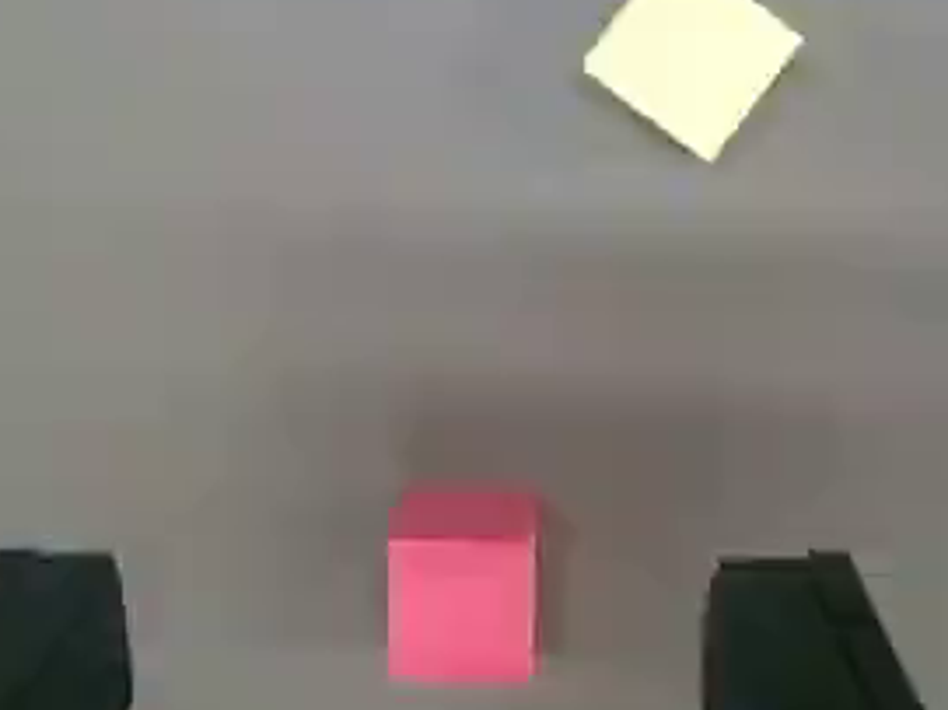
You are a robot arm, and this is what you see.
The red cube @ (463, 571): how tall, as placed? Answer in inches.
Its top is 2.4 inches up.

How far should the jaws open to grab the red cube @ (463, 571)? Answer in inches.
Best guess: 2.3 inches.

